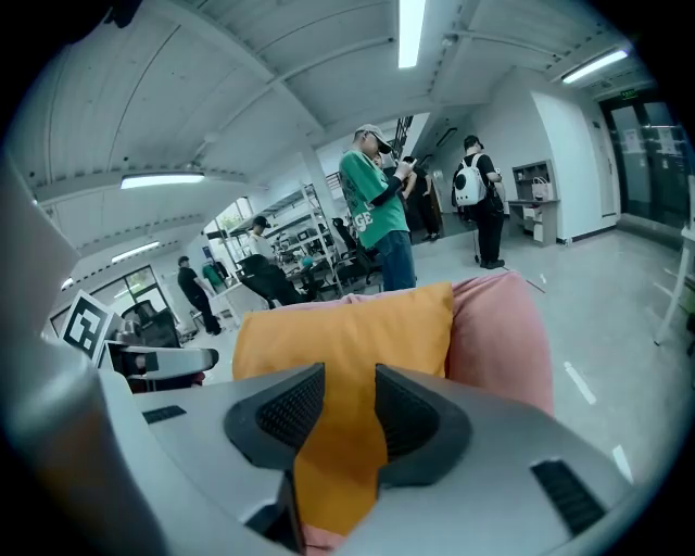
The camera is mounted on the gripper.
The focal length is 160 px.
Need depth of the pillow @ (349,337) from the camera. Don't use digits. twenty-one centimetres
Distance, the pillow @ (349,337) to point (446,262)? Don't use digits. two hundred seventy-nine centimetres
Determine the distance from point (247,301) to point (458,248). Don't use digits. four hundred twenty-one centimetres
